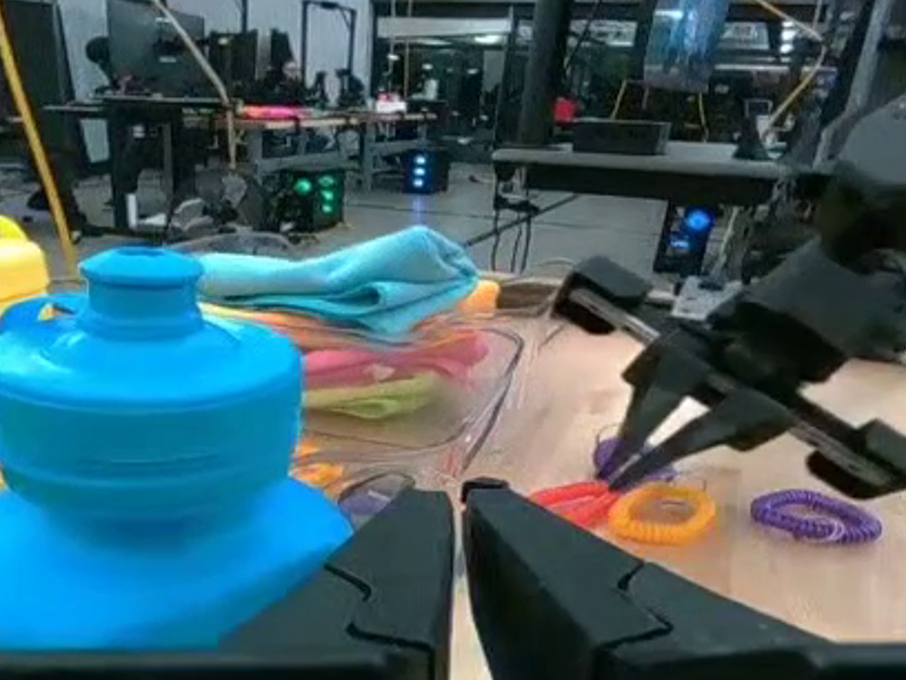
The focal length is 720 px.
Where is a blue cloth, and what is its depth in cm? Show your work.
Position in the image: (356, 285)
Opposite edges: (227, 304), (476, 271)
Apparent size = √((476 - 227)² + (304 - 271)²) = 251 px
Actual size ≈ 14.7 cm
Distance from the camera = focal length × actual size / apparent size = 720 × 14.7 / 251 = 42.2 cm
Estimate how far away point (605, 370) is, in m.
0.516
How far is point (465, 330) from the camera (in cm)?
44.4
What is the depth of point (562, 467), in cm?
38.7
